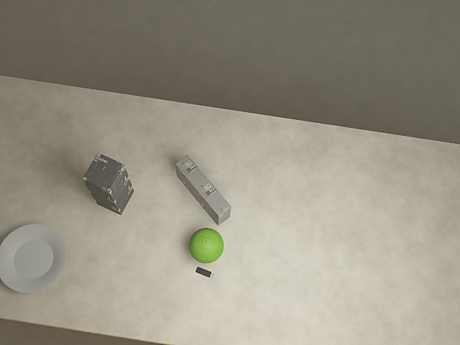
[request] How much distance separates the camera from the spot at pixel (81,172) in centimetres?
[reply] Approx. 142 cm.
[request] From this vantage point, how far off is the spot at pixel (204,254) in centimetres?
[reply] Approx. 129 cm.
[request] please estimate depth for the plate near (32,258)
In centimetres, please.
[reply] Approx. 134 cm.
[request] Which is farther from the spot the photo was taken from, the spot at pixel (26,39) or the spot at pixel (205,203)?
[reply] The spot at pixel (26,39).
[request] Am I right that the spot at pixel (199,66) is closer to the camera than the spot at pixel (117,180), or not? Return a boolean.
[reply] False
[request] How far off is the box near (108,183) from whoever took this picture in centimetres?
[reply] Approx. 122 cm.
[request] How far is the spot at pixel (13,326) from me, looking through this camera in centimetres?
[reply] Approx. 188 cm.
